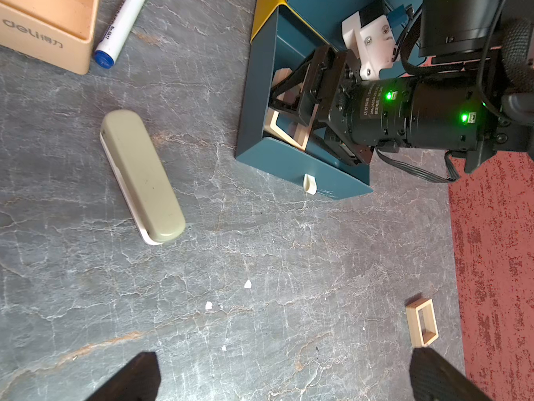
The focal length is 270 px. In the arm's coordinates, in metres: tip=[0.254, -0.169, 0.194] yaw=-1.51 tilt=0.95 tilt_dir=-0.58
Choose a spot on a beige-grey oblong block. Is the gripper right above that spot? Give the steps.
Beige-grey oblong block: pixel (141, 177)
Spot straight below the gripper: (151, 315)
Error right in the picture ≈ -0.029 m
Error up in the picture ≈ 0.101 m
Picture right, in the arm's axes = (cos(yaw), sin(yaw)) = (cos(-1.51), sin(-1.51)) = (0.061, -0.998)
Picture up, in the arm's axes = (-sin(yaw), cos(yaw)) = (0.998, 0.061)
Move = error right * picture right + error up * picture up = -0.029 * (0.061, -0.998) + 0.101 * (0.998, 0.061) = (0.099, 0.035) m
New position = tip + move = (0.254, -0.169) + (0.099, 0.035) = (0.353, -0.134) m
Distance to move = sqrt(0.099^2 + 0.035^2) = 0.105 m
Lined up (within 0.02 m)? 0.105 >= 0.02, so no
